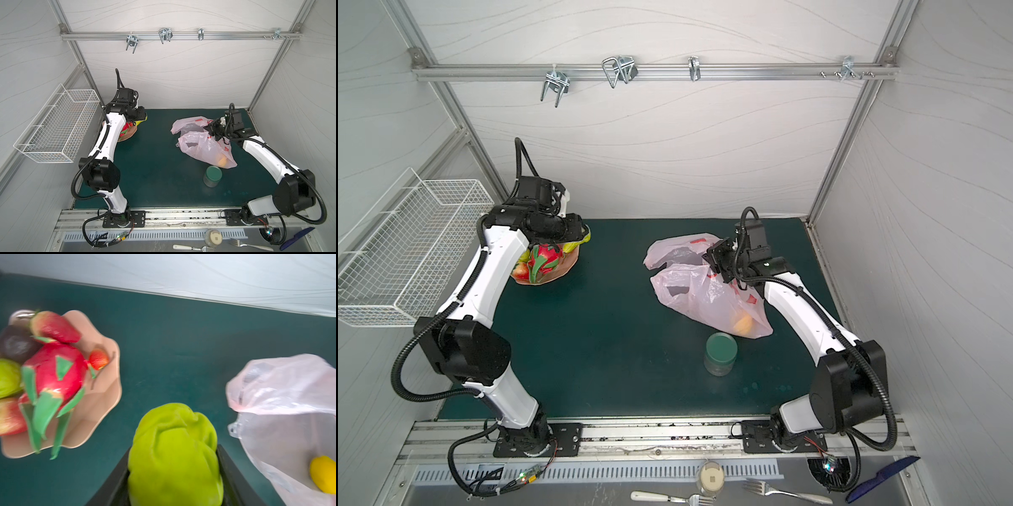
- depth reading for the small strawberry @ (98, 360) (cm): 28.1
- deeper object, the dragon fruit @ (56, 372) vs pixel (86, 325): pixel (86, 325)
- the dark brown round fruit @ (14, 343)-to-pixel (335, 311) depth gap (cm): 24.9
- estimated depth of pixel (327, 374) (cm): 28.2
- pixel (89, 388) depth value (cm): 31.4
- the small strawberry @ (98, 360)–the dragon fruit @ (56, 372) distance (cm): 6.8
